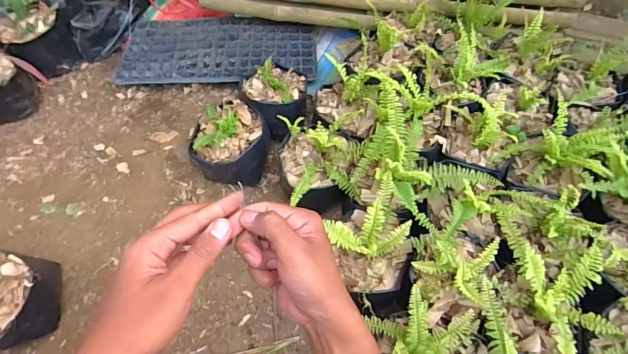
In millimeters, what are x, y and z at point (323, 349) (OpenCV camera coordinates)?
(8, 153, 335)

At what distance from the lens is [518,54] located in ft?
2.882

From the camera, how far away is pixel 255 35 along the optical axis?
109.2 cm

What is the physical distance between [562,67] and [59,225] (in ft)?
3.995

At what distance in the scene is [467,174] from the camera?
67.2 centimetres

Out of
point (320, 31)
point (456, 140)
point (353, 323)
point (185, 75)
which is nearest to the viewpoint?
point (353, 323)

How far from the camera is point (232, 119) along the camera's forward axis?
31.36 inches

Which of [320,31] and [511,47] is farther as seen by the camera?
[320,31]

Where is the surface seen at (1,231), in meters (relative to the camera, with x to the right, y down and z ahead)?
(-0.641, 0.112, 0.773)

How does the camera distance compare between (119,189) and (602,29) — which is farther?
(602,29)

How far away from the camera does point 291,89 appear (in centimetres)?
85.8

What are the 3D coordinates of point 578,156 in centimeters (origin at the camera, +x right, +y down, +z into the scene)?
(48.3, -3.8, 69.1)

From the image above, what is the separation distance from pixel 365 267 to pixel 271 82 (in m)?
0.460

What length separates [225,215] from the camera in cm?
32.4

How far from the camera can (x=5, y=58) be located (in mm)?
924

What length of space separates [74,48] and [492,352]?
123.7 centimetres

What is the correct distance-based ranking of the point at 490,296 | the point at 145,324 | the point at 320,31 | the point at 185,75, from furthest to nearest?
the point at 320,31, the point at 185,75, the point at 490,296, the point at 145,324

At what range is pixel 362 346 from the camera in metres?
0.333

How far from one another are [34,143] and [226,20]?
608 mm

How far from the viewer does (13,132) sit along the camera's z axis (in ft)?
3.080

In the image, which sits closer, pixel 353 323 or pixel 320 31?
pixel 353 323

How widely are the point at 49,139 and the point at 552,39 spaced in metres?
1.205

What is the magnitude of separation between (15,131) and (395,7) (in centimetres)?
99.8
